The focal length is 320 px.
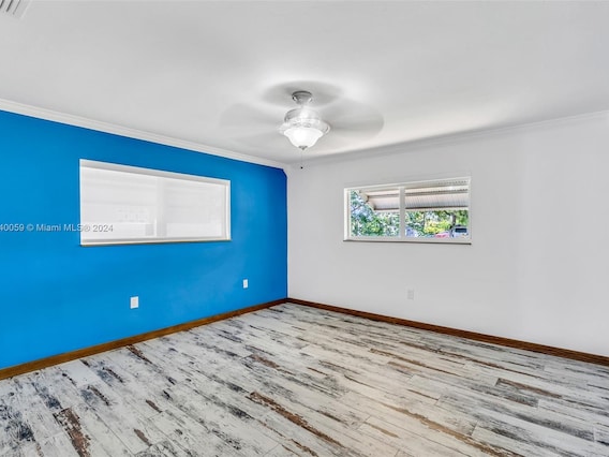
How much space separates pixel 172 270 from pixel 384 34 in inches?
132

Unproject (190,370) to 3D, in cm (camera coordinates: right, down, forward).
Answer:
(-99, 124, 288)

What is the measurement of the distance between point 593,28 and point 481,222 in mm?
2158

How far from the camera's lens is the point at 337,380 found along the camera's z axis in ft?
8.66

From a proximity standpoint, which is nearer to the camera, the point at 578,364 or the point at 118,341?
the point at 578,364

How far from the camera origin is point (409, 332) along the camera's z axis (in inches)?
150

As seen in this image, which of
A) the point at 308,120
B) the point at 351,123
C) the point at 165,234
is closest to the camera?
the point at 308,120

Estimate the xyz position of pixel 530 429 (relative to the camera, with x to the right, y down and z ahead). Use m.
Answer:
(1.39, 1.24, 1.93)

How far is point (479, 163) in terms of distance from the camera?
3.48 m

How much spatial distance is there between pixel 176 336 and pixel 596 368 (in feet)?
13.6

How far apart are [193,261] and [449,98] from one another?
333 cm

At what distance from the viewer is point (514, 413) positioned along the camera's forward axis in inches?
82.7

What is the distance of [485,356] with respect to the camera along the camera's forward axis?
3029 millimetres

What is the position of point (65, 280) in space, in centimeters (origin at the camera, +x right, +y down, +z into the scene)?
(-221, 48, 312)

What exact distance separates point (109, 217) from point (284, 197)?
2.56 meters

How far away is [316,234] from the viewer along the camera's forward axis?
5012 millimetres

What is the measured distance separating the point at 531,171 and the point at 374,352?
2395 mm

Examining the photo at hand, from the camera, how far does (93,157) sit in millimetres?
3305

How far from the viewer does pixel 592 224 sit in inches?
112

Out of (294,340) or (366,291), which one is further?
(366,291)

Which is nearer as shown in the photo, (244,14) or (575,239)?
(244,14)

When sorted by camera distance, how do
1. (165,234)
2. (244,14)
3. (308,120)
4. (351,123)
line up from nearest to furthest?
(244,14) < (308,120) < (351,123) < (165,234)

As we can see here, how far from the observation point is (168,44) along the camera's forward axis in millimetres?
1870
